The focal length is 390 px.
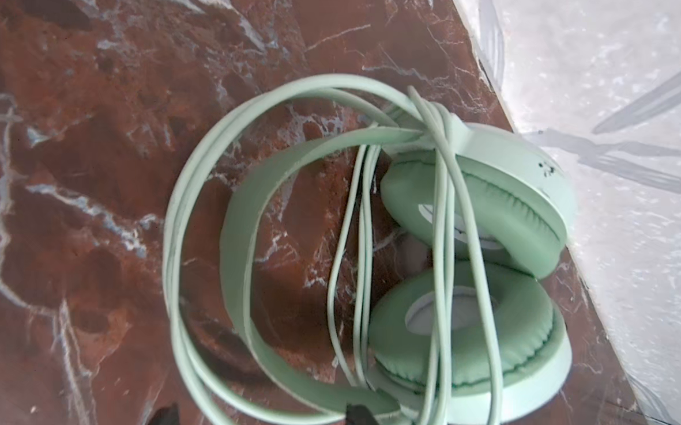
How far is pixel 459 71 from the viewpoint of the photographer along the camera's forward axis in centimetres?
33.6

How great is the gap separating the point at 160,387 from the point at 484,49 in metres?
0.374

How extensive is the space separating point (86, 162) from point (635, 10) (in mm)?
379

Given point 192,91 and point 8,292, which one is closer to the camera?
point 8,292

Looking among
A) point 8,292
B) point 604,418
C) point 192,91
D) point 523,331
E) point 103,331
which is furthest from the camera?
point 604,418

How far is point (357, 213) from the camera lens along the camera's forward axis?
0.263 m

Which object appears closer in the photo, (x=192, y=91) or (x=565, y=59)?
(x=192, y=91)

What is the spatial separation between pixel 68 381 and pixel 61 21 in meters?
0.144

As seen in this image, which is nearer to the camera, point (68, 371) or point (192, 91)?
point (68, 371)

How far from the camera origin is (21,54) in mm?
132

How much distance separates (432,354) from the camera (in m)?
0.202

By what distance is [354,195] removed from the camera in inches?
10.00

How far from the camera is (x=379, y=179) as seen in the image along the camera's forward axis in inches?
10.83

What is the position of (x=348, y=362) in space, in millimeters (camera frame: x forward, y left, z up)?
(263, -3, -93)

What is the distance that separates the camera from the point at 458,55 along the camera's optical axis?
1.099 ft

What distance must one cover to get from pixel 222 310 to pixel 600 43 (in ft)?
1.142

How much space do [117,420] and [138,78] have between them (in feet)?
0.487

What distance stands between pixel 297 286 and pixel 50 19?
6.90 inches

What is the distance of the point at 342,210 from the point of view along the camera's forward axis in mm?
255

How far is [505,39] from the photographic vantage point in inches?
14.82

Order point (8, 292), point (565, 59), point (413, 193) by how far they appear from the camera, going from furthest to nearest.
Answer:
point (565, 59) → point (413, 193) → point (8, 292)

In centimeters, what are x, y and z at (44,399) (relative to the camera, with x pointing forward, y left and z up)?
(14.2, 12.3, -7.4)

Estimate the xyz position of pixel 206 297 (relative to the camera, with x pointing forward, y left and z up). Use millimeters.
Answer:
(191, 70, -41)
